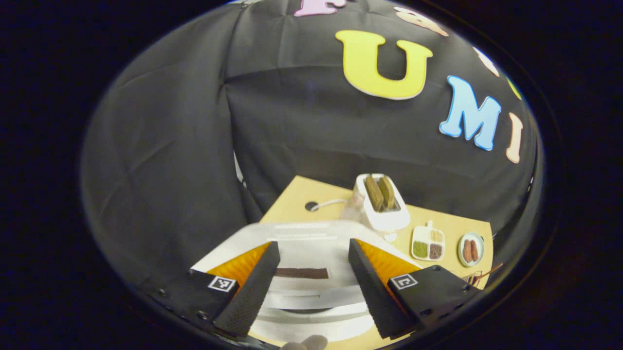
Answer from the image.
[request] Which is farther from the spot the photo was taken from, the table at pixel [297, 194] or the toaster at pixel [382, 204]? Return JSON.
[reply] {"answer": "table"}
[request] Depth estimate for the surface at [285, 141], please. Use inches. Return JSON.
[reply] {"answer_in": 27.4}
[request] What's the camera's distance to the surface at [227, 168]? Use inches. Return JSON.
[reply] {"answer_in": 29.9}
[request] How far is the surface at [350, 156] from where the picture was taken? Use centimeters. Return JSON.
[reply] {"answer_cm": 65.7}
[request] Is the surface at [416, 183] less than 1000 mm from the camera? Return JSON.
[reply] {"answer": true}
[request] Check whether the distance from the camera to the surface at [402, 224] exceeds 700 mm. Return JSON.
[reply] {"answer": false}
